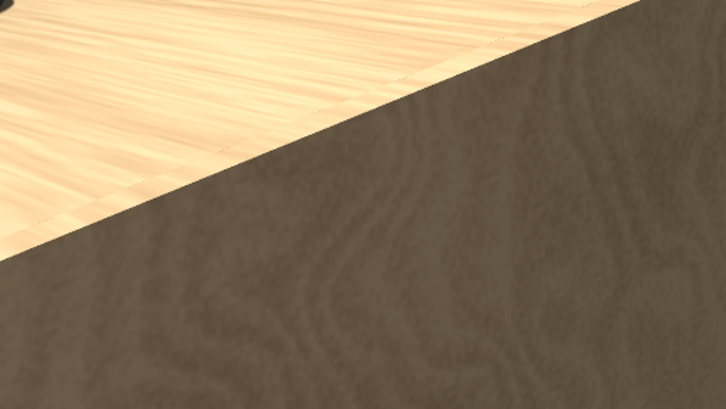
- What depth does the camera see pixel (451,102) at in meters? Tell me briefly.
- 0.337 m from the camera.
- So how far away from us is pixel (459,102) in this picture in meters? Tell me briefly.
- Roughly 0.339 m from the viewpoint.
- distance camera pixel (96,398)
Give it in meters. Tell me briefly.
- Maybe 0.290 m.
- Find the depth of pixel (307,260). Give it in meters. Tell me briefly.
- Approximately 0.319 m.
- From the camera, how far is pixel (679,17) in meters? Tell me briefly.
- 0.384 m, roughly.
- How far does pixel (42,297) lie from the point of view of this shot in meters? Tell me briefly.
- Around 0.278 m.
